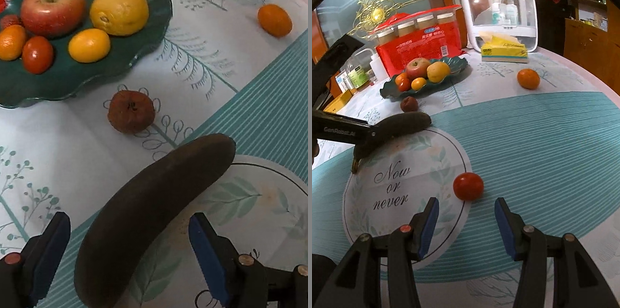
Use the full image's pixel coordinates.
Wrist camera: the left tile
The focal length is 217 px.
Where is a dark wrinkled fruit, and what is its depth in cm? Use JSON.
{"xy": [132, 111], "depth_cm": 13.7}
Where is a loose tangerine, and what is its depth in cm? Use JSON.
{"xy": [274, 20], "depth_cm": 16.6}
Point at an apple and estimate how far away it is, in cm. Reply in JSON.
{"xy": [53, 8], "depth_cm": 14.9}
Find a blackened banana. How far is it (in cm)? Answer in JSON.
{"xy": [149, 215], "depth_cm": 11.4}
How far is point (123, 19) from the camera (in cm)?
15.9
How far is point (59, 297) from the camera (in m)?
0.125
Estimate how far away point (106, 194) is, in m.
0.147
